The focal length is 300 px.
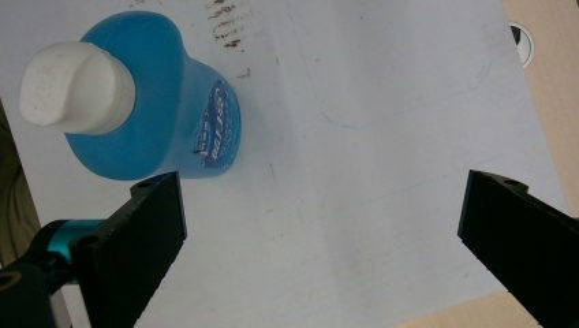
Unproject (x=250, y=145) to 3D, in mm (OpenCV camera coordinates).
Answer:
(-37, -19, 290)

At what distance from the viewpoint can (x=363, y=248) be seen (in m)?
0.289

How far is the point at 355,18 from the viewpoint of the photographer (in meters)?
0.290

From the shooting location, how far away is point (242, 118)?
290 mm

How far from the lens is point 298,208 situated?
0.289 meters

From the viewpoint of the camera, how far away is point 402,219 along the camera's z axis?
0.289 meters

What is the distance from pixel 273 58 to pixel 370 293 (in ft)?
0.817

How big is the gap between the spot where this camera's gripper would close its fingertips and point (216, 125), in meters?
0.120

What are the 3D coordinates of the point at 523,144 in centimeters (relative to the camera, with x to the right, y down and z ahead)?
(23.2, -2.0, 28.9)

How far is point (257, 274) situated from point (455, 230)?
7.83 inches

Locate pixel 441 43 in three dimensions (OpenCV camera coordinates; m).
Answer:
(0.151, -0.119, 0.289)

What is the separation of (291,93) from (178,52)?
0.162 meters

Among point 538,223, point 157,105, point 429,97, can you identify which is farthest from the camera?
point 429,97

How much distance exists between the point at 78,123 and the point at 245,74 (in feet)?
0.675

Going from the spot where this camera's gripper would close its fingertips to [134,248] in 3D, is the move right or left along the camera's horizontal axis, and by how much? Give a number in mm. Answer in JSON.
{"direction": "left", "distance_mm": 47}

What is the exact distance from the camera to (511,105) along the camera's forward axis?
0.948 feet

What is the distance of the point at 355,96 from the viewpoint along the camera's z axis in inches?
11.38

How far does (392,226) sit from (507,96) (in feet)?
0.559

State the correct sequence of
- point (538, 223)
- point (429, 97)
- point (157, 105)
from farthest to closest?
point (429, 97)
point (157, 105)
point (538, 223)

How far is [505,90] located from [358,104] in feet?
0.480

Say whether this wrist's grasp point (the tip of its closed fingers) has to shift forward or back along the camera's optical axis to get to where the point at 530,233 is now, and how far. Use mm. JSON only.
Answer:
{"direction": "back", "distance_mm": 41}

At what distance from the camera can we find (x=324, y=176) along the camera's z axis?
28.9 cm

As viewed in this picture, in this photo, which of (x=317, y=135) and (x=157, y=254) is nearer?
(x=157, y=254)

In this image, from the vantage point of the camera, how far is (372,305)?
290 mm

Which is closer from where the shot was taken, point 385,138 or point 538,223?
point 538,223

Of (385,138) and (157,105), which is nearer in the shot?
(157,105)

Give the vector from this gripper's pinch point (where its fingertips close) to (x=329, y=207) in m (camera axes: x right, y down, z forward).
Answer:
(0.031, 0.033, 0.177)
